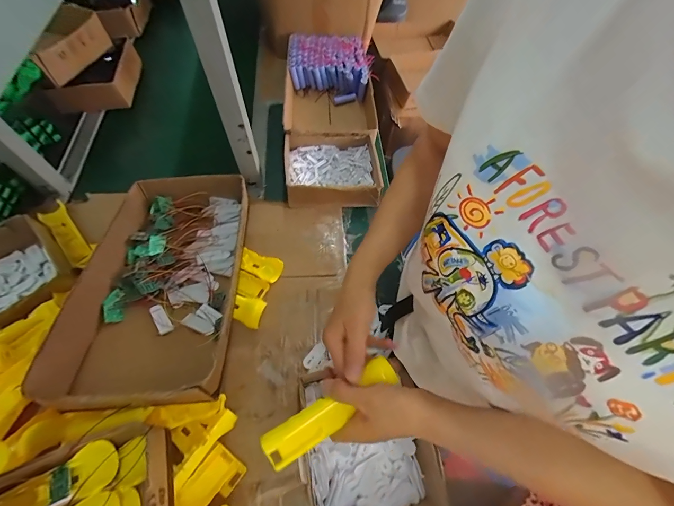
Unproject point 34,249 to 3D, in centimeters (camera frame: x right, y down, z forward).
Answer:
(-57.3, -0.7, 60.4)

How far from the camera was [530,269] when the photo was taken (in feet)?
0.68

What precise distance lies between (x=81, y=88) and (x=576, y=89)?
0.91 metres

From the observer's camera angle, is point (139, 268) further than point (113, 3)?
No

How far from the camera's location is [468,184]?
229 mm

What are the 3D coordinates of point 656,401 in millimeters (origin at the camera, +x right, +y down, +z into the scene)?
(153, 71, 153)

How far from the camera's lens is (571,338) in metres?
0.18

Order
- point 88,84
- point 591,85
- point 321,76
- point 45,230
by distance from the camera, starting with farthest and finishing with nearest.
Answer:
point 321,76 > point 88,84 > point 45,230 > point 591,85

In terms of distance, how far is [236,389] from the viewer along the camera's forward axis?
52.4 centimetres

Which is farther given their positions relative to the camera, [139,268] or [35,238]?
[35,238]

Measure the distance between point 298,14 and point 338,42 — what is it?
0.17 meters

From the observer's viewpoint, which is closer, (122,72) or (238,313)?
(238,313)

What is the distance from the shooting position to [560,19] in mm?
171

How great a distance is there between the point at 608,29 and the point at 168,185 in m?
0.66

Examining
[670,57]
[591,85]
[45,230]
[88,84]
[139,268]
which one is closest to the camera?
[670,57]

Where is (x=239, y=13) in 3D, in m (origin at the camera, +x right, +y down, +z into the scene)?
(-0.254, -0.626, 0.833)

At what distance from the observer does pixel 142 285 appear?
0.52m

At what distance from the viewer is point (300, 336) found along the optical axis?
58.2cm

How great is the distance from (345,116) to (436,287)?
680 millimetres

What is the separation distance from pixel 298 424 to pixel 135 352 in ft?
0.89

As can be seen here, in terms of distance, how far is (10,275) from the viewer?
0.58 meters

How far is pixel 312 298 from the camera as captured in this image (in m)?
0.62

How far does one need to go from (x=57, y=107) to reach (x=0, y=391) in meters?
0.64
